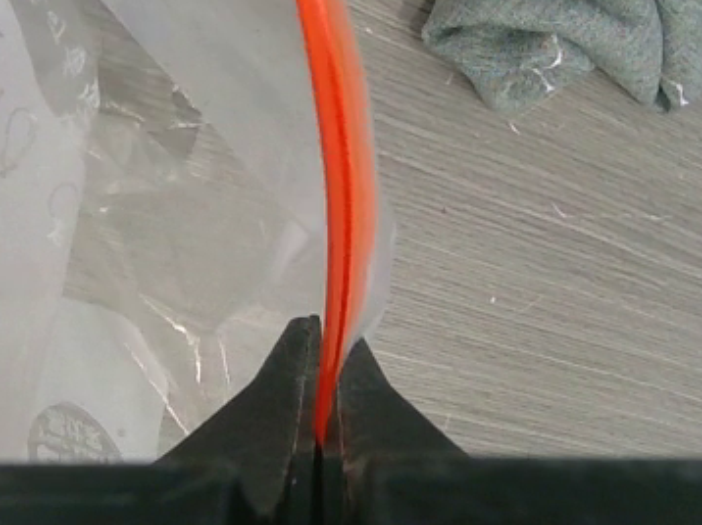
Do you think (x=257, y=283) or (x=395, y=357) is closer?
(x=257, y=283)

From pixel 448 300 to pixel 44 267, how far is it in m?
0.178

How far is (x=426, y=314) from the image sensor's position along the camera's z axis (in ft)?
1.174

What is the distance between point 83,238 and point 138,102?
5.5cm

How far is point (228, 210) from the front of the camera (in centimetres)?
30.6

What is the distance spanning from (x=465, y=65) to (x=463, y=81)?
27 mm

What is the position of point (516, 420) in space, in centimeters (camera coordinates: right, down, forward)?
(8.4, 8.0, 39.3)

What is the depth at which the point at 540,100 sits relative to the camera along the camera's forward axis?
1.145ft

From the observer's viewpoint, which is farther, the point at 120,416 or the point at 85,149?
the point at 120,416

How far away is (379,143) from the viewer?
0.329m

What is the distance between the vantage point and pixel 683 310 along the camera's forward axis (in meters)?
0.421

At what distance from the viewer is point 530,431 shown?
399 millimetres

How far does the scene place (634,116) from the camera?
1.239ft

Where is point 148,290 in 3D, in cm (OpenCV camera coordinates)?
(-8.0, 1.1, 30.3)

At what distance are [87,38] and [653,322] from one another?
31.4 centimetres

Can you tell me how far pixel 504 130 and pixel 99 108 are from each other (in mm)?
178

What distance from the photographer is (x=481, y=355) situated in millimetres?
375

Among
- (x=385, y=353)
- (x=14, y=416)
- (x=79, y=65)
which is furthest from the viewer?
(x=385, y=353)

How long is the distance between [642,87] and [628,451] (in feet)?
0.659

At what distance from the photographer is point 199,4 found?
0.285 metres

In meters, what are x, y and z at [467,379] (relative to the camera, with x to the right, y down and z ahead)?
(0.056, 0.056, 0.375)

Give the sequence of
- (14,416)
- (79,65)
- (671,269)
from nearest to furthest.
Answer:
(79,65) < (14,416) < (671,269)

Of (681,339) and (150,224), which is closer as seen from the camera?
(150,224)
